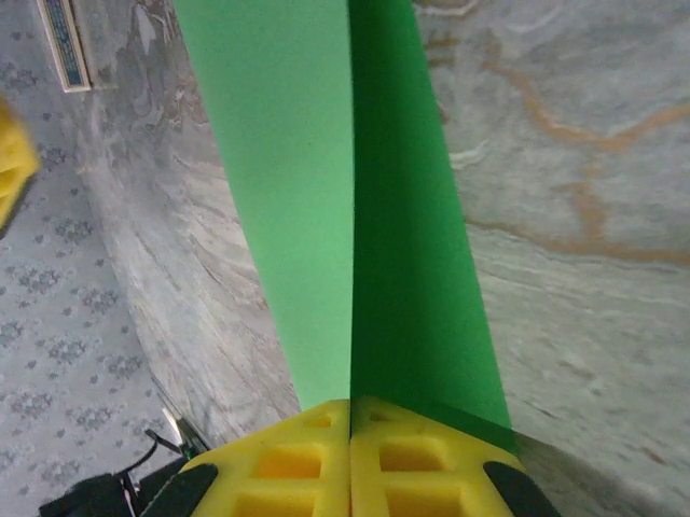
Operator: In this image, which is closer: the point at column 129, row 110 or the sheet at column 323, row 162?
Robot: I'd say the sheet at column 323, row 162.
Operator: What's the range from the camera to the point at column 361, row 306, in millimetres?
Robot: The depth is 105 mm.
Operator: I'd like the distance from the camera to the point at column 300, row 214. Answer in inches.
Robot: It's 4.7 in away.
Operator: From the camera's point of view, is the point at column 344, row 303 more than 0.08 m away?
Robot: Yes
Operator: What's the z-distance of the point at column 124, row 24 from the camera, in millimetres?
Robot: Approximately 199 mm.
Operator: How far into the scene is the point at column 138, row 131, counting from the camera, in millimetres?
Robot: 243 mm, roughly.
